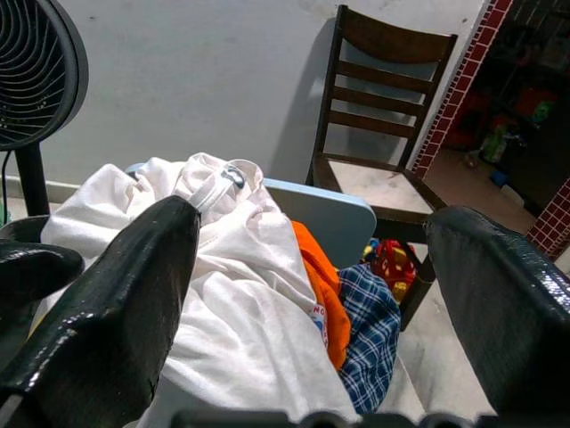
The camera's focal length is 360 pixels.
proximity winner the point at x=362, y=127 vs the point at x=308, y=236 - the point at x=308, y=236
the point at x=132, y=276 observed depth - 6.4 cm
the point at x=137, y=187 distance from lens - 35.0 cm
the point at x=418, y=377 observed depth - 105.5 cm
